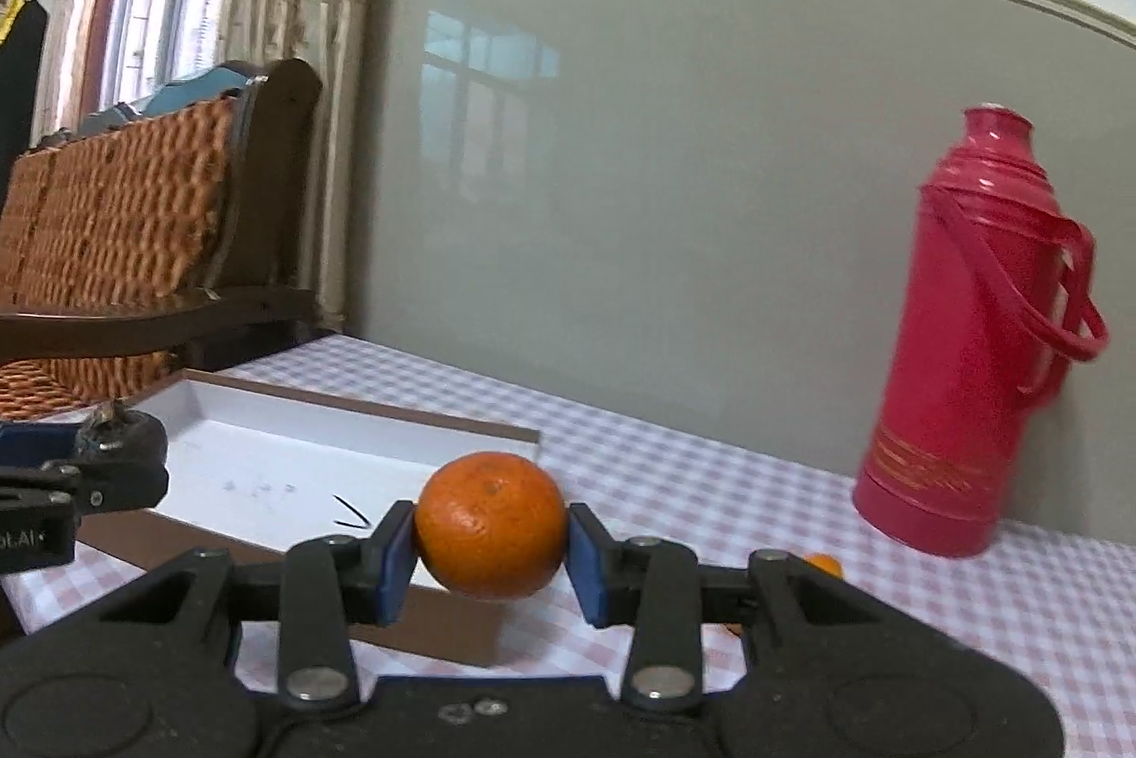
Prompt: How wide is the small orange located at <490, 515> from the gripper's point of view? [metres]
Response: ~0.034 metres

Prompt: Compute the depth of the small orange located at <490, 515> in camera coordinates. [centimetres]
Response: ~12.3 centimetres

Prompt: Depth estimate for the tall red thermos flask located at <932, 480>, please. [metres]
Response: ~0.370 metres

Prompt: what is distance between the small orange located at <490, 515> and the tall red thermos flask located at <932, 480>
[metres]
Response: ~0.436 metres

